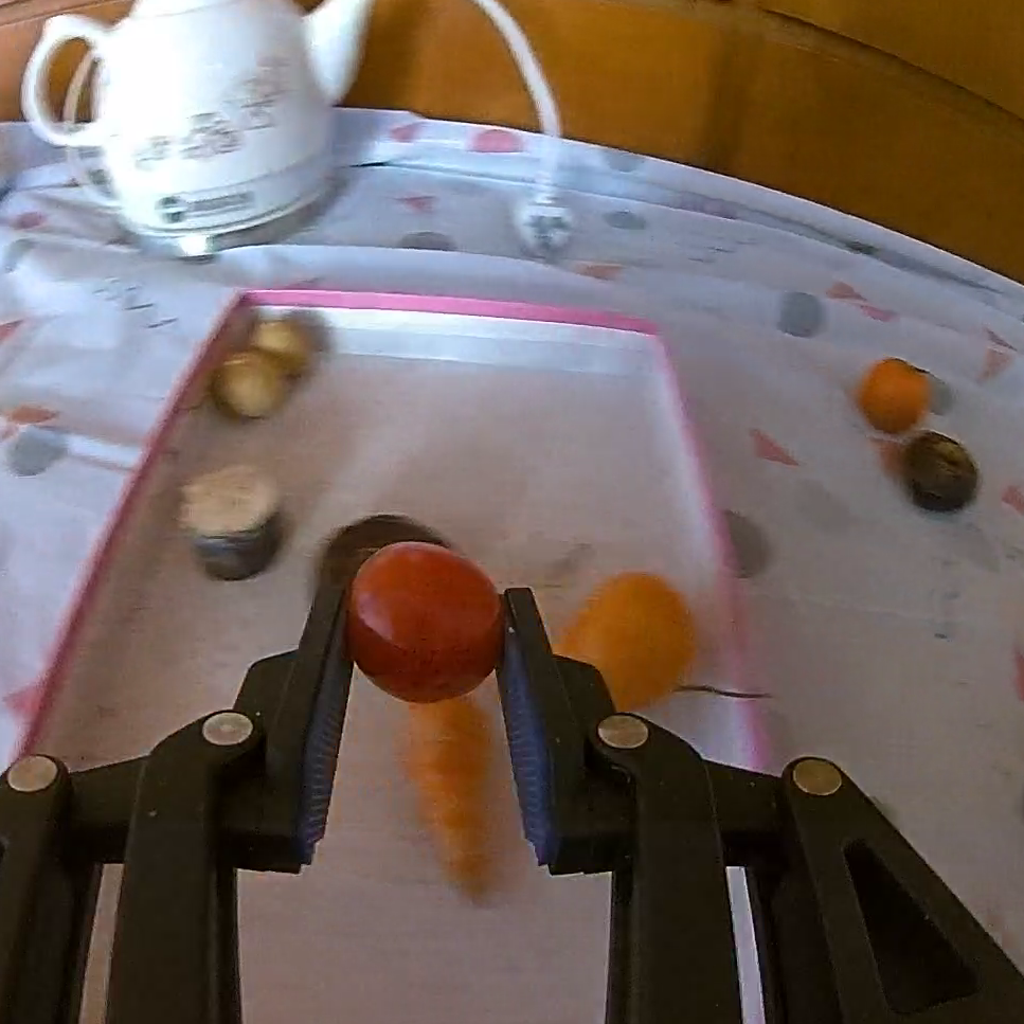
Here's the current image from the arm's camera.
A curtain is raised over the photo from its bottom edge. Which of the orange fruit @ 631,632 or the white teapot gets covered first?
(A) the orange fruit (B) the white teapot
A
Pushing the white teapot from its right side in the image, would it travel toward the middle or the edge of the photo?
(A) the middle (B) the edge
B
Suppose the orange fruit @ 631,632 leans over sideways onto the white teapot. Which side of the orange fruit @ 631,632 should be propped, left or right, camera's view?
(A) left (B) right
A
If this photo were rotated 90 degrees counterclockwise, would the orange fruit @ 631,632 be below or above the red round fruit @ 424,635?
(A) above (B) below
A
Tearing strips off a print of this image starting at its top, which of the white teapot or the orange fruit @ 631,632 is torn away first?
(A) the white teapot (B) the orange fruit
A
